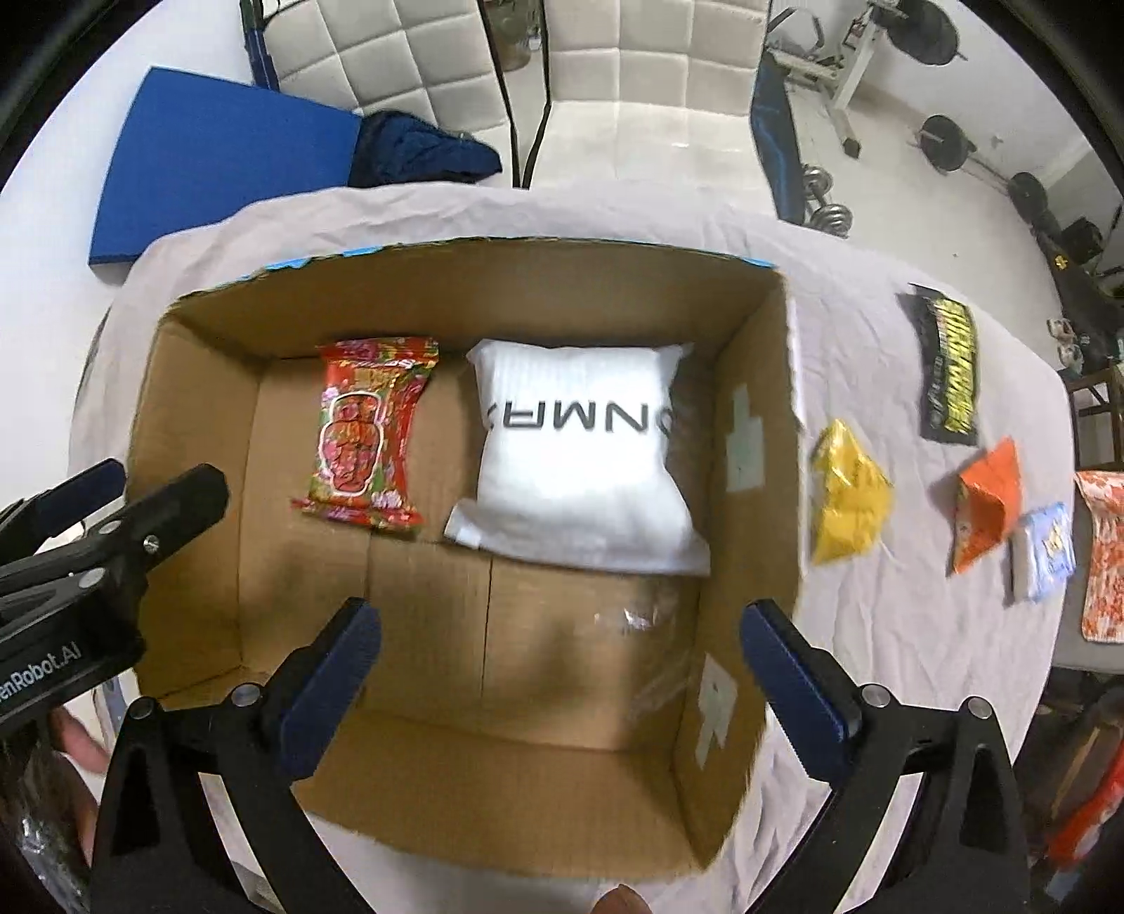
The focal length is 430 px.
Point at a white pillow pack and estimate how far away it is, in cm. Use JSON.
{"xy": [575, 486], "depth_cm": 17.6}
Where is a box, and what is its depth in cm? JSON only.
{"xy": [540, 718], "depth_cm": 22.4}
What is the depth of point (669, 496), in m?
0.175
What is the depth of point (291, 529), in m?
0.248
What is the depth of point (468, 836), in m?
0.136
